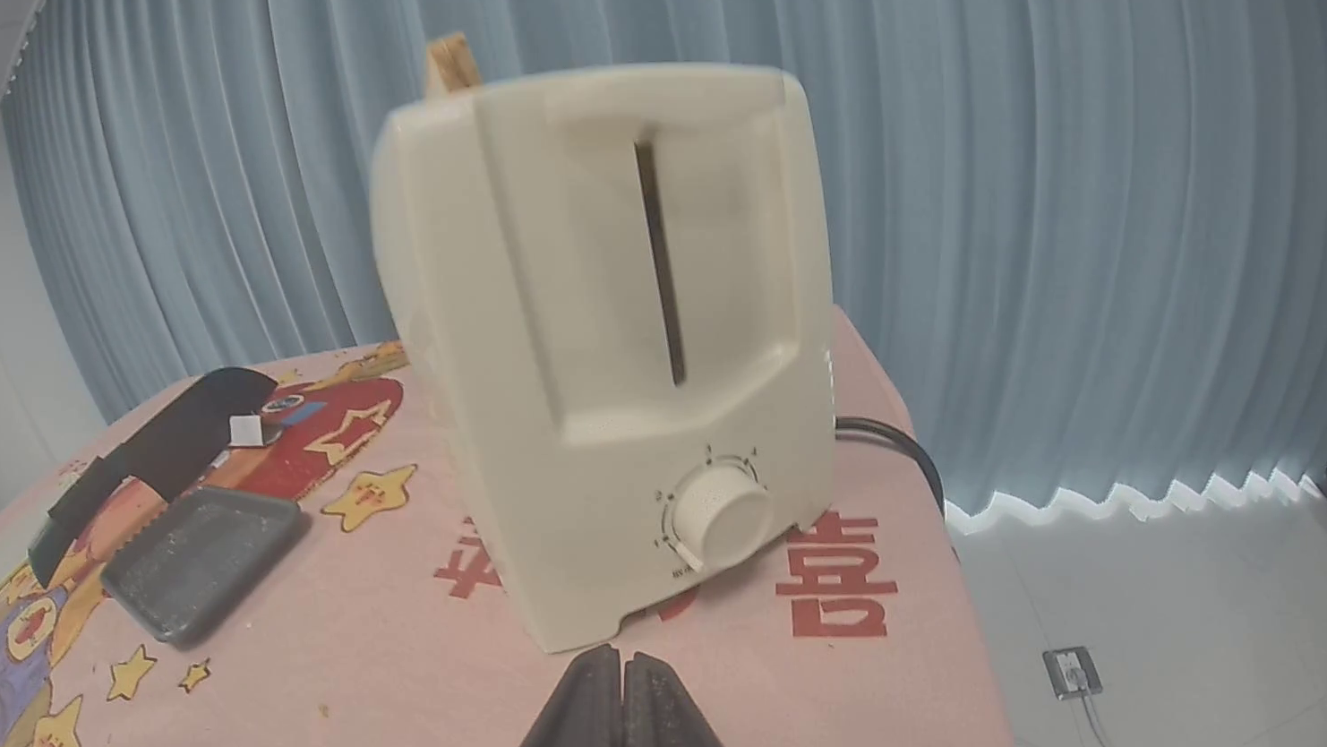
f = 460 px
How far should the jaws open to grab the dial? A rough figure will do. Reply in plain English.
Approximately 3 cm.

